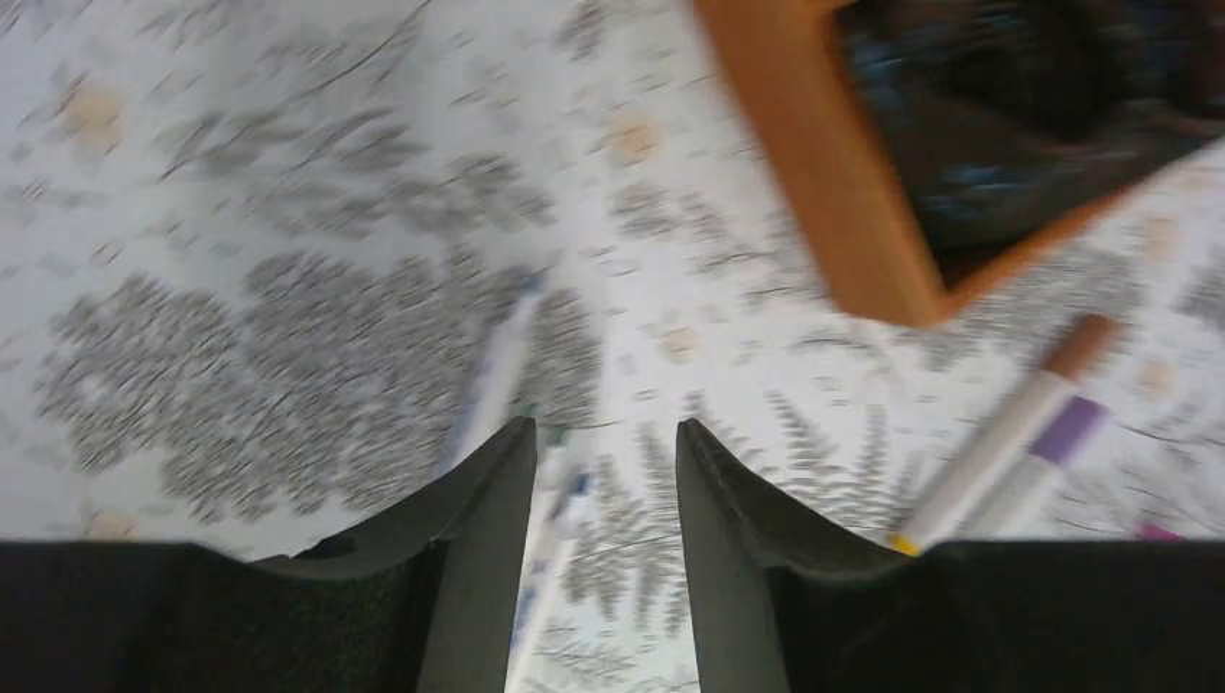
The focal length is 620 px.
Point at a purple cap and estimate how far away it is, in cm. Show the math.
Location: (1082, 415)
Opposite edges: (1044, 459), (1094, 401)
Size in pixels = sqrt((1094 - 1044)^2 + (459 - 401)^2) = 77 px
Real size: about 3.1 cm
Depth = focal length * real size / size in pixels = 620 * 3.1 / 77 = 25.0 cm
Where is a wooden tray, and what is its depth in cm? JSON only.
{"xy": [894, 285], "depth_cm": 17.3}
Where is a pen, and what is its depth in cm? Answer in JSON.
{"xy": [971, 475], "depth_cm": 23.8}
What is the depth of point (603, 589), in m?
0.216
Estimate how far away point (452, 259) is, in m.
0.186
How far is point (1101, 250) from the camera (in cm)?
23.9
